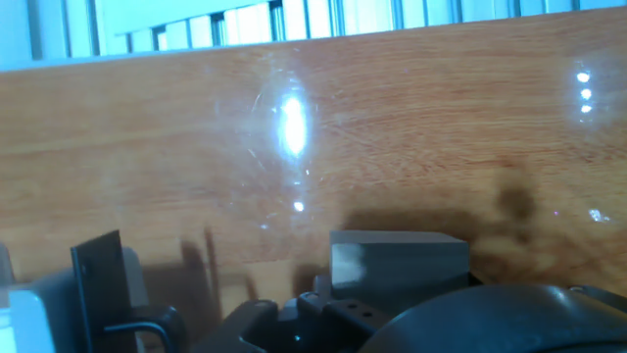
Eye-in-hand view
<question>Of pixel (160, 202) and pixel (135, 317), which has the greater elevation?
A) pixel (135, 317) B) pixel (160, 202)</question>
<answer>A</answer>
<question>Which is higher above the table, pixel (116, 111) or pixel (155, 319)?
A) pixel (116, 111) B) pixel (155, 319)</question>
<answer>B</answer>
